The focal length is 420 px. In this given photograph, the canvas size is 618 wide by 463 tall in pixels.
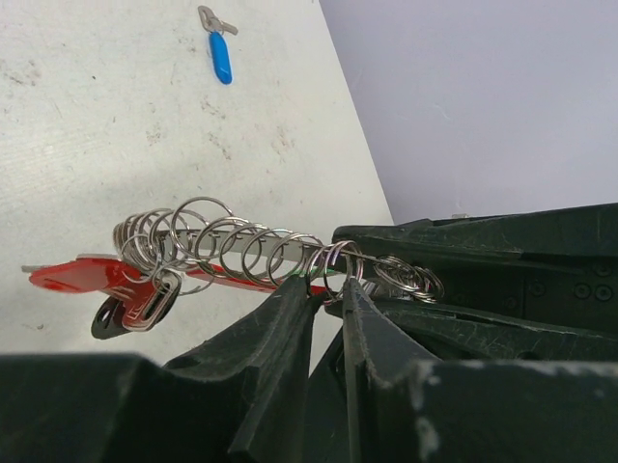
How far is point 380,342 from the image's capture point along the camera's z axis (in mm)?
84

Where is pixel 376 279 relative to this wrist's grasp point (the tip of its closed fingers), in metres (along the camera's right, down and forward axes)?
(0.022, 0.001, 0.022)

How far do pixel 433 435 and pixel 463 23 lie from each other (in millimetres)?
705

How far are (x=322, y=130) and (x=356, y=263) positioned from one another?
1.354ft

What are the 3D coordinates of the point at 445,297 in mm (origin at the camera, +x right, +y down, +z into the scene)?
(65, 31, 193)

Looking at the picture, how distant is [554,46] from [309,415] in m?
0.591

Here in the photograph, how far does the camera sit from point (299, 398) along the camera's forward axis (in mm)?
114

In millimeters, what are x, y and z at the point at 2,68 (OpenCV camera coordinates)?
(-162, -86, 232)

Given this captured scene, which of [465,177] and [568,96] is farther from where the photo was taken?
[465,177]

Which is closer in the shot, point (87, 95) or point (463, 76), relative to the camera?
point (87, 95)

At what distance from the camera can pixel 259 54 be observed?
1.508 ft

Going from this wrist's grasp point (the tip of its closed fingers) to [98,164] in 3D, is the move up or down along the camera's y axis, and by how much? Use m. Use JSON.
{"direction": "up", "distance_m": 0.060}

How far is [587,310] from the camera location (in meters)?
0.163

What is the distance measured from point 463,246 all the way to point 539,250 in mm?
30

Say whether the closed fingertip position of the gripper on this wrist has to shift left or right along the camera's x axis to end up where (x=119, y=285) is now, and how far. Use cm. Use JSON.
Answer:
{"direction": "left", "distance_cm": 8.2}

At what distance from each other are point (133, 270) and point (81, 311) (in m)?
0.090

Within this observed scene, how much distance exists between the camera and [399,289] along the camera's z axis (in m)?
0.173

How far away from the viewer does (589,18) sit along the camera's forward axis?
1.790 ft

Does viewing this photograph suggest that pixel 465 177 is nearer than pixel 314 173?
No

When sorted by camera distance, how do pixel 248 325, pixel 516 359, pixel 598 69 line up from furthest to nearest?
pixel 598 69, pixel 516 359, pixel 248 325

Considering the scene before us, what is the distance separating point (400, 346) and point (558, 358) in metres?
0.105

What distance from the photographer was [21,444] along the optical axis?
0.101 ft

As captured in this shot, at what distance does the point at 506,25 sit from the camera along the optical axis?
589 mm

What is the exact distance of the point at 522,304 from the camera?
0.589ft

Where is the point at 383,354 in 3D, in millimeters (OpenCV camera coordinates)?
(14, 23, 78)

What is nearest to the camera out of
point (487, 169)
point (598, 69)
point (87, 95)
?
point (87, 95)

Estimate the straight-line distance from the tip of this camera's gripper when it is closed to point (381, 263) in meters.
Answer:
0.033
